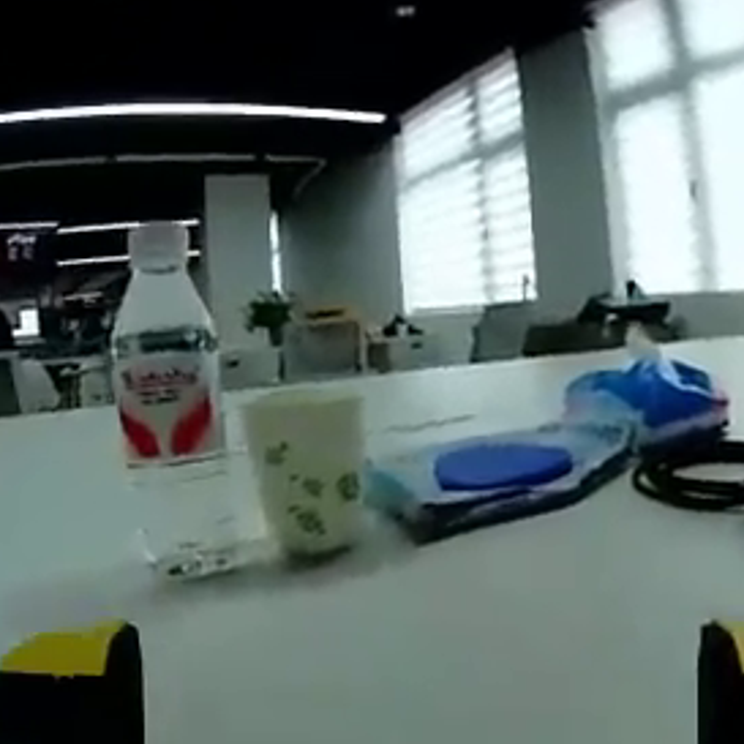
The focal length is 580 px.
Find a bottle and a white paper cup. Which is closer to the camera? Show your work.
Bottle: at (162, 333), depth ~ 25.3 cm
White paper cup: at (301, 434), depth ~ 29.5 cm
Comparison: 25.3 < 29.5
Closer to the camera: bottle
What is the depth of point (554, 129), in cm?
336.8
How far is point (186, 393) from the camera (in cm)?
25.8
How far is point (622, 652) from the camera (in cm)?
19.0
